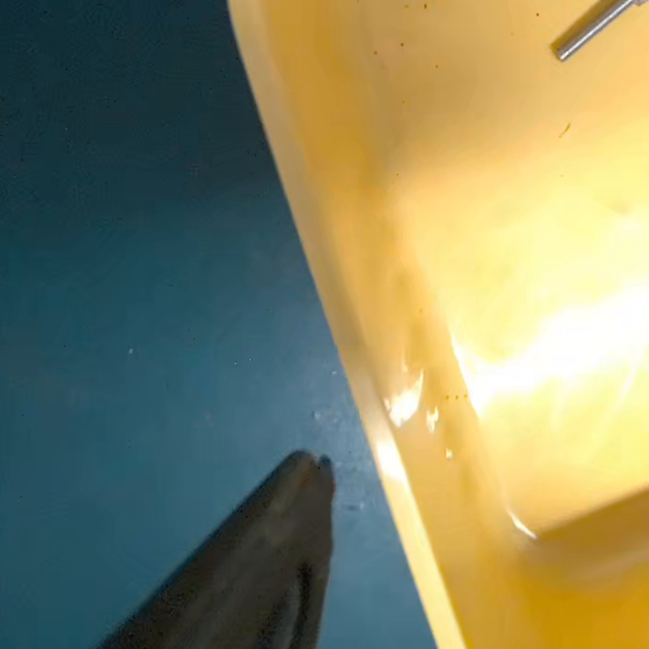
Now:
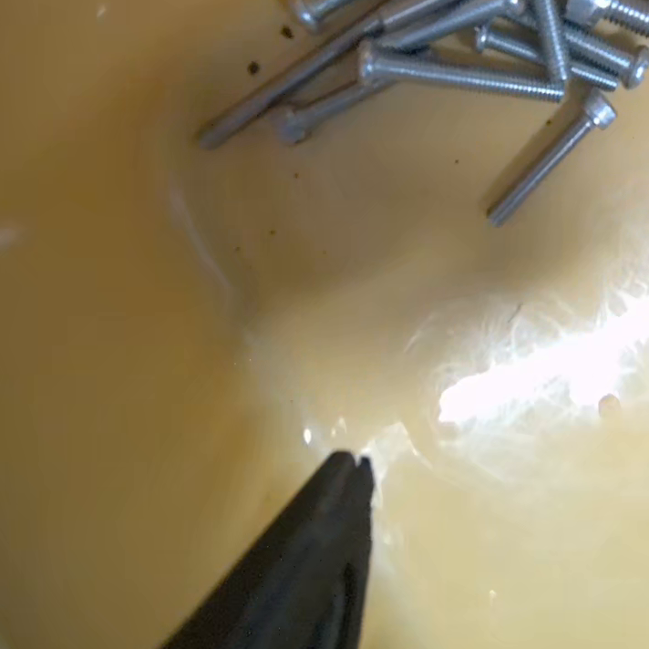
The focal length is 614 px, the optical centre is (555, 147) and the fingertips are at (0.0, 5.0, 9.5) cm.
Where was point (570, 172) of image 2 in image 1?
[614, 33]
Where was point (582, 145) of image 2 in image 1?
[626, 13]
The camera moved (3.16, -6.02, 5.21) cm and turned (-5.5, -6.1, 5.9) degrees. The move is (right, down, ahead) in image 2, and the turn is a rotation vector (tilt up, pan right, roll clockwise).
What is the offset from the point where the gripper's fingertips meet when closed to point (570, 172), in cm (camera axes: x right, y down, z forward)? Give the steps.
Same point in image 1: (614, 33)
Lens distortion: small
Without the rotation = (614, 33) rotated by (5.5, 6.1, -5.9) degrees = (667, -41)
Shift in y = -41 − 172 = -213 px
Pixels from centre = -41 − 147 = -188 px
Depth = (focal length × move down − pixels from centre × move ahead) ÷ shift = (614 × (-6.02) − (-188) × 5.21) ÷ (-213) = (-3696.28 − (-979.48)) ÷ (-213) = -2716.8 ÷ (-213) = 12.8 cm
Right of the camera = (x − centre x) × depth ÷ focal length = (570 − 555) × 12.8 ÷ 614 = 0.3 cm
Down from the camera = (y − centre y) × depth ÷ focal length = (172 − 147) × 12.8 ÷ 614 = 0.5 cm
Offset = (right, down, depth) − fingertips = (0.3, 0.5, 12.8) − (0.0, 5.0, 9.5) = (0.3, -4.5, 3.3) cm
Between the fingers? no
